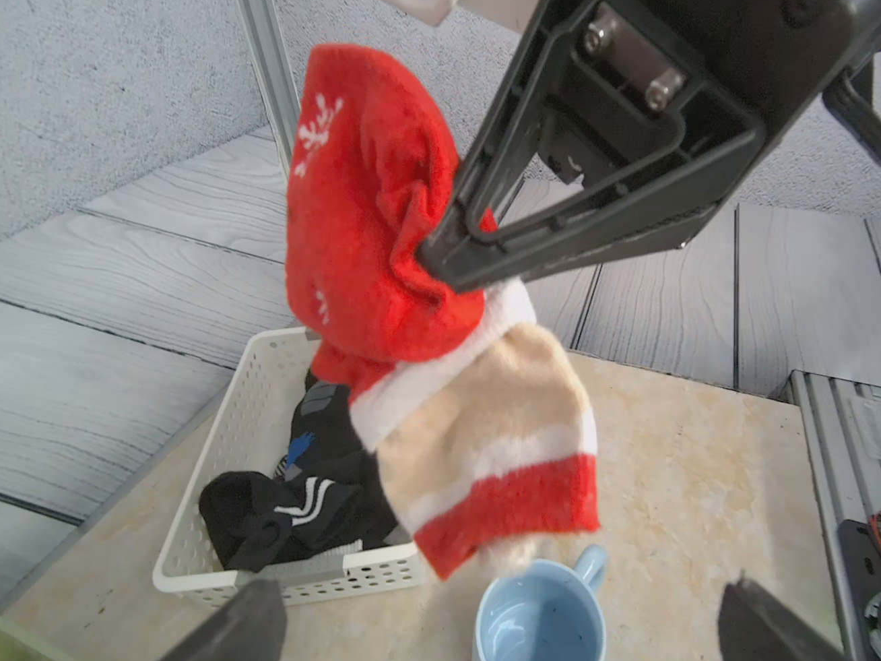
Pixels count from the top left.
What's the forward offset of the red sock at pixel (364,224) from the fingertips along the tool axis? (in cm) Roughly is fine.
5

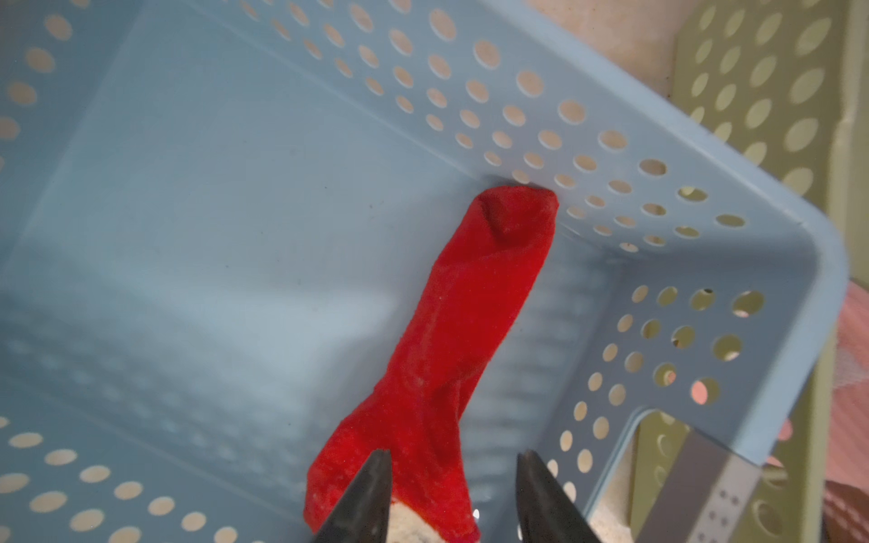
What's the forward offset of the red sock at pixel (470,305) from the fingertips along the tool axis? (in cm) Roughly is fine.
4

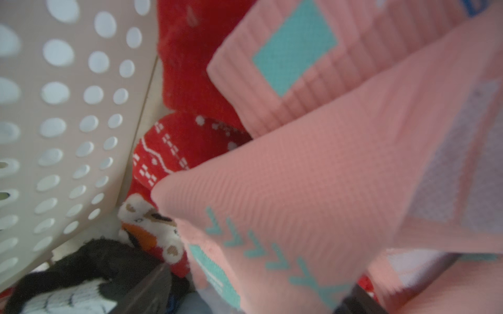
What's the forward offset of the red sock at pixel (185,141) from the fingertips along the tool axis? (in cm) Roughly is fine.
3

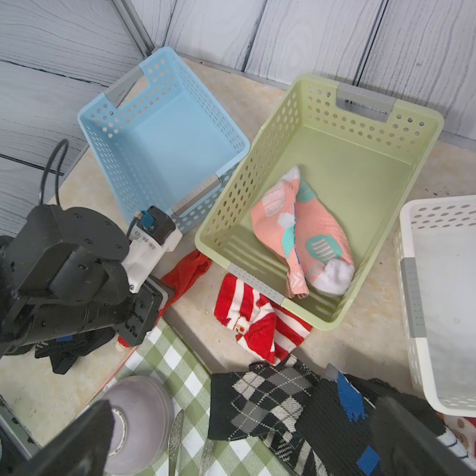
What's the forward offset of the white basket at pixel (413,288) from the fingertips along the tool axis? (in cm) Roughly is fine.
18

